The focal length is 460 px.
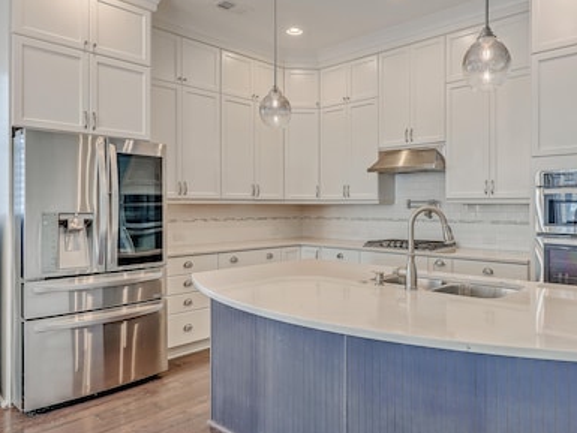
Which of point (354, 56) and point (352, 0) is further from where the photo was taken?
point (354, 56)

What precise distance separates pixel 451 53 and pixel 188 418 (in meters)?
3.47

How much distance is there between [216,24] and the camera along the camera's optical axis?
428 centimetres

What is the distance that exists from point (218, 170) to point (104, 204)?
4.61 feet

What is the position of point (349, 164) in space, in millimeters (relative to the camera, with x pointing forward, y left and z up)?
(4698, -650, 542)

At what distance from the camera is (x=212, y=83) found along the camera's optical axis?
4.43 m

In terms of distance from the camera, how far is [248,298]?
1.95m

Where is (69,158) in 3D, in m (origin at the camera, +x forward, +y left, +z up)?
(3.11, 1.38, 0.38)

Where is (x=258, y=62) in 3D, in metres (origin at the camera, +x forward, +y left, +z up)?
(4.77, 0.29, 1.59)

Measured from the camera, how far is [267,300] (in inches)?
75.1

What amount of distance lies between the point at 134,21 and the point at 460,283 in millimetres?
2983

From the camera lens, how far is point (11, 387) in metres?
3.15

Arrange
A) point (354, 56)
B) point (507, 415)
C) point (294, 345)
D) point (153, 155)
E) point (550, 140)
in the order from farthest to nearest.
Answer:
point (354, 56) → point (153, 155) → point (550, 140) → point (294, 345) → point (507, 415)

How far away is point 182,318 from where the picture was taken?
396 centimetres

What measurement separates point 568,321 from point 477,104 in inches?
106

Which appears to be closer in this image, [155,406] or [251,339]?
[251,339]

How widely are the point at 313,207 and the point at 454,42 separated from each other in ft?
8.13

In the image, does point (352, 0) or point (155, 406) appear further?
point (352, 0)

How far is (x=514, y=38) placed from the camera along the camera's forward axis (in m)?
3.46

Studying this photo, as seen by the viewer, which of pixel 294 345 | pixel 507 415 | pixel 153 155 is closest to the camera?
pixel 507 415

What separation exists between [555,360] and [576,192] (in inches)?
77.9

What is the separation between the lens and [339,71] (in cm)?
482

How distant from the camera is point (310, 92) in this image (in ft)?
16.5
